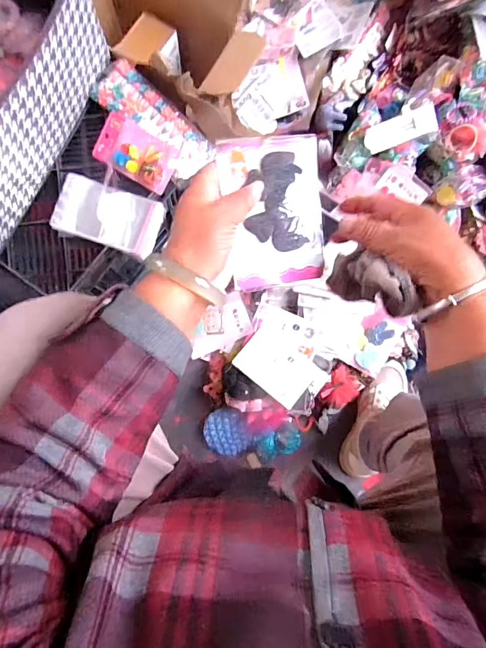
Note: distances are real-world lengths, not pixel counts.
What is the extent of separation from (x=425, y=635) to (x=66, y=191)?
70.8cm

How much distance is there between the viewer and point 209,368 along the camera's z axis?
787 millimetres

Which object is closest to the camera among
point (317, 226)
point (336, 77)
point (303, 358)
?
point (317, 226)

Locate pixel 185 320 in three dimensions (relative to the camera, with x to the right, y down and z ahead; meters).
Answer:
(-0.046, -0.003, 0.304)

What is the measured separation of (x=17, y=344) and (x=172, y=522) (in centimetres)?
20.4

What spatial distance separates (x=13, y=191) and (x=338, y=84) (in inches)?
26.37

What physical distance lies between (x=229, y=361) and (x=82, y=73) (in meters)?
0.54

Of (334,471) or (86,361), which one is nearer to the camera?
(86,361)

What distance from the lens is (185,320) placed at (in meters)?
0.30

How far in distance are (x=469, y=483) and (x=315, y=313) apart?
463 millimetres

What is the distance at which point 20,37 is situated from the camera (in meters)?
0.58

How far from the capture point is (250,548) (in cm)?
23.6

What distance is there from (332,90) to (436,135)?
9.41 inches

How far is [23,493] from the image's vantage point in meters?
0.24

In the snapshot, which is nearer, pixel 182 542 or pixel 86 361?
pixel 182 542

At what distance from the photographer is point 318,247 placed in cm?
36.1

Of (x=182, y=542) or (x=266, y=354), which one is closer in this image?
(x=182, y=542)

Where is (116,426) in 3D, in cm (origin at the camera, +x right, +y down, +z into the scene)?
(-9.3, 7.6, 28.2)

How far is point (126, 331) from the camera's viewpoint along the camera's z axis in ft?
0.92

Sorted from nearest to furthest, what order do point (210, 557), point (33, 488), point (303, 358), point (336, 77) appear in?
point (210, 557) < point (33, 488) < point (303, 358) < point (336, 77)

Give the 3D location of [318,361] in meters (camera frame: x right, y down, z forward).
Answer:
(0.147, 0.074, 0.748)

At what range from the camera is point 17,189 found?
22.38 inches

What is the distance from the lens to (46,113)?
0.55m
